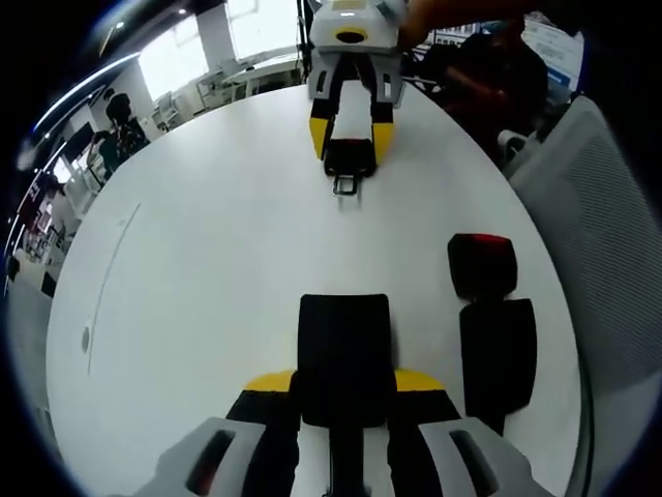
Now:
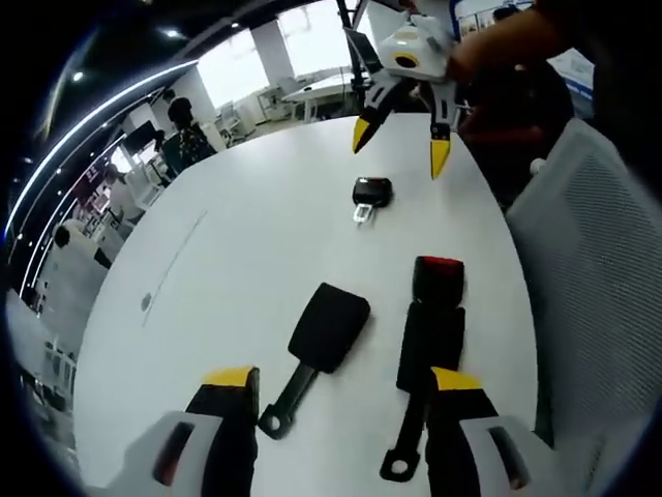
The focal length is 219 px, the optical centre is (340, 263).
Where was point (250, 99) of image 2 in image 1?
[189, 88]
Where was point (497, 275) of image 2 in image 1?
[519, 253]
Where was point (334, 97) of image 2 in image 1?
[277, 76]
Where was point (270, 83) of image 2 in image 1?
[210, 69]
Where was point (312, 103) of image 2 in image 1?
[254, 83]
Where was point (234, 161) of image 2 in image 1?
[168, 148]
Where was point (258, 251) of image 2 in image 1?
[201, 251]
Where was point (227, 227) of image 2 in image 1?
[160, 224]
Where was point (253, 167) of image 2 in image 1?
[190, 147]
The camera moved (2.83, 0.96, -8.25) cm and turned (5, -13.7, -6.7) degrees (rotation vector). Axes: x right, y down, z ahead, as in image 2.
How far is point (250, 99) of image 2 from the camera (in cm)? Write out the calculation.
Match in image 1: (189, 88)
Lens distortion: too large to triangulate
Depth by eye ≈ 313.1 cm
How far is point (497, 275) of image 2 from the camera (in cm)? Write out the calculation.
Match in image 1: (519, 253)
Lens distortion: too large to triangulate
Depth by eye ≈ 19.1 cm
